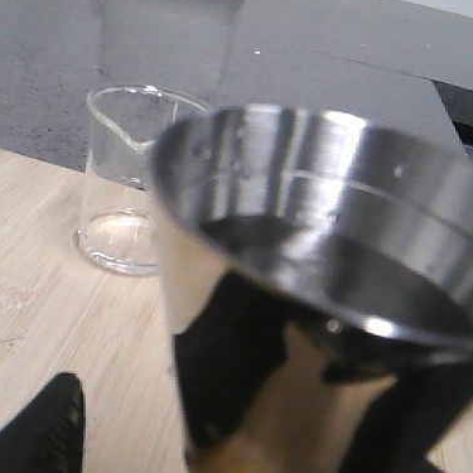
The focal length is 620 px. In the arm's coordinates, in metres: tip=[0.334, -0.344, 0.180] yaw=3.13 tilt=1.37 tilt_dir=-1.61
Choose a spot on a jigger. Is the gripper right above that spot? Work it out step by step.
Jigger: at (363, 284)
Spot straight below the gripper: (197, 417)
Offset right in the image ≈ 0.016 m
Offset up in the image ≈ -0.011 m (as if seen from straight overhead; perspective puts the point's pixel above the landing spot)
Image right, in the arm's axes = (cos(yaw), sin(yaw)) = (cos(3.13), sin(3.13)) = (-1.000, 0.012)
Image up, in the arm's axes = (-sin(yaw), cos(yaw)) = (-0.012, -1.000)
Move = offset right × image right + offset up × image up = 0.016 × (-1.000, 0.012) + (-0.011) × (-0.012, -1.000) = (-0.016, 0.011) m
Goal = tip + move = (0.334, -0.344) + (-0.016, 0.011) = (0.318, -0.333) m
Distance to move = √((-0.016)² + 0.011²) = 0.019 m
Lined up (within 0.02 m)? 0.019 < 0.02, so yes
